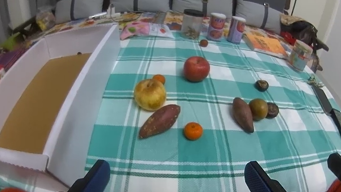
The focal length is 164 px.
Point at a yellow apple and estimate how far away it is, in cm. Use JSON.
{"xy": [150, 94], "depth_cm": 30.7}
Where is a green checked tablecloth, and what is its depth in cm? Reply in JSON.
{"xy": [178, 151], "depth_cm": 28.0}
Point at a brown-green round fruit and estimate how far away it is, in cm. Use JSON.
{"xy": [257, 108], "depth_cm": 32.2}
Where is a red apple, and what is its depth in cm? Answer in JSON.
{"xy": [197, 68], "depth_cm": 38.5}
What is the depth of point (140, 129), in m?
0.28
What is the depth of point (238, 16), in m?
1.26
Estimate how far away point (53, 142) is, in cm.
15.5
